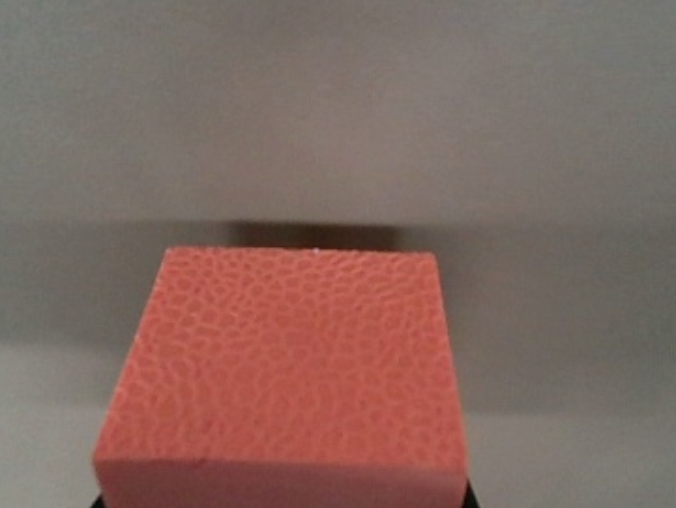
(1) In the actual world, the spot at pixel (203, 347) is how far from the orange block at (279, 452)?
Solution: 26 millimeters.
(2) The spot at pixel (285, 224) to the spot at pixel (523, 229), how far?
Solution: 56 millimeters.
(3) Estimate depth: the orange block at (279, 452).
Solution: 112 millimeters.
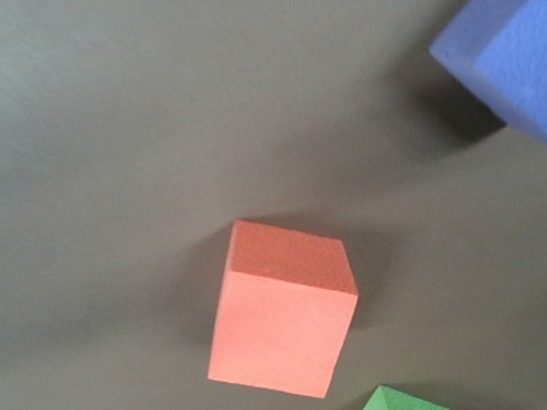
(4) In the actual world, the spot at pixel (452, 180) is how far from the orange block at (284, 308)?
Solution: 115 millimeters.
(5) The spot at pixel (97, 103) to the spot at pixel (281, 350), how far?
Solution: 151 millimeters.
(6) Estimate depth: the orange block at (284, 308).
Solution: 251 millimeters.
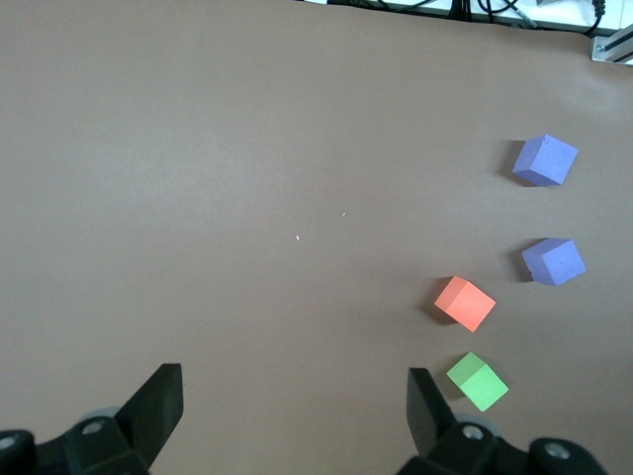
(7) In the actual world, the orange block at (465, 304) is how far from the spot at pixel (557, 186)?
Solution: 278 millimeters.
(8) The spot at pixel (147, 85) to the spot at pixel (603, 406), how far?
Solution: 996 millimeters.
(9) Estimate depth: the spot at pixel (441, 243).
Solution: 677 millimeters.
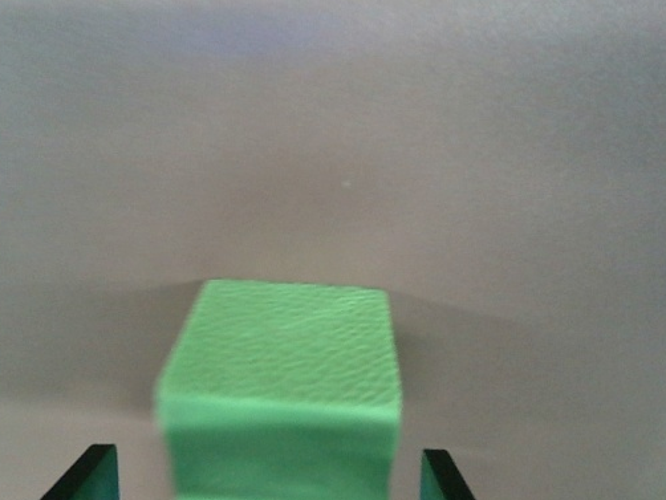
(10) In the actual world, the green block at (279, 387) is how far from the spot at pixel (425, 78)?
Solution: 92 millimeters.
(11) The spot at pixel (502, 448) to the spot at pixel (247, 476), how far?
Solution: 119 millimeters.
(12) Estimate depth: the spot at pixel (522, 257).
Solution: 167 millimeters.
